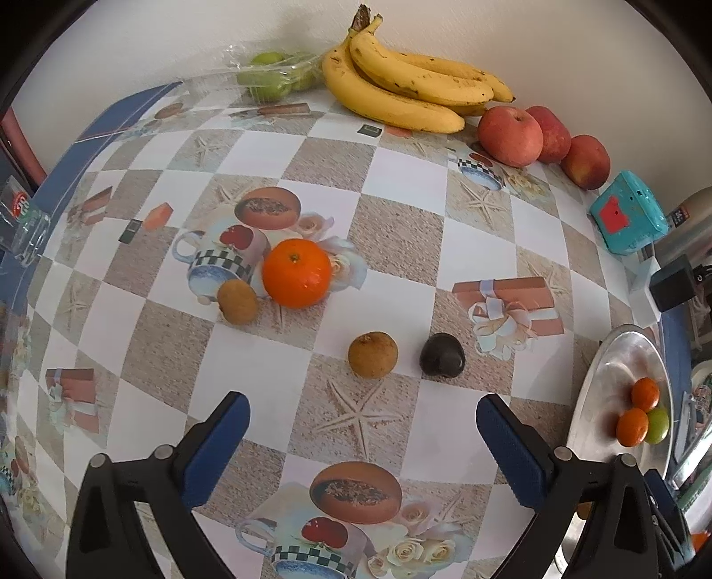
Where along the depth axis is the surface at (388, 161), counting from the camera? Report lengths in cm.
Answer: 20.8 cm
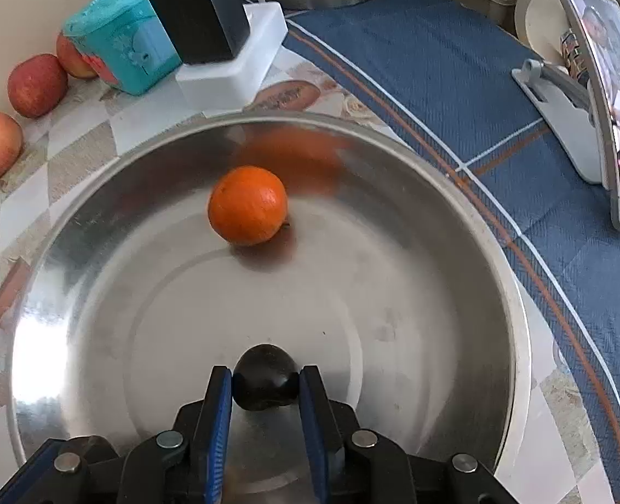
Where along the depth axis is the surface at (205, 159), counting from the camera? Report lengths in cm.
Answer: 16.2 cm
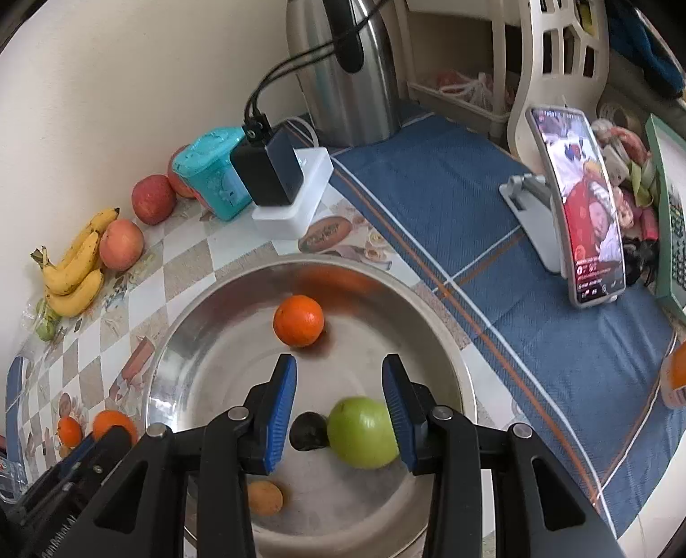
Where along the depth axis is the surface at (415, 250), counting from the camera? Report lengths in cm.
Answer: 22.2 cm
